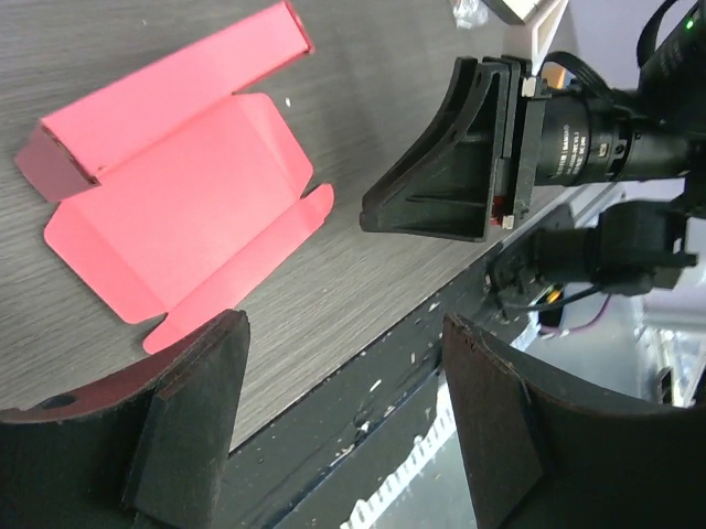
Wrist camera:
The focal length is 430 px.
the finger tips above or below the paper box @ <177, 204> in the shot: Below.
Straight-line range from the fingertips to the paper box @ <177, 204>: 148 mm.
